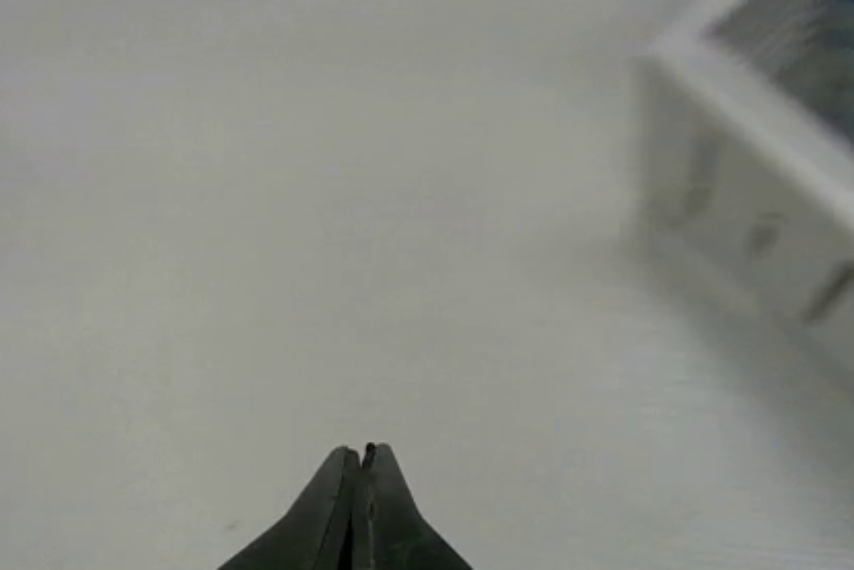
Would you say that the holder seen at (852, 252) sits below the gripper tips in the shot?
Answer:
no
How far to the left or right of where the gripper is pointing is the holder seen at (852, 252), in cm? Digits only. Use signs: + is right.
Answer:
+14.8
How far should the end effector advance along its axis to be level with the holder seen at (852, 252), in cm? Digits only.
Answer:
10.4
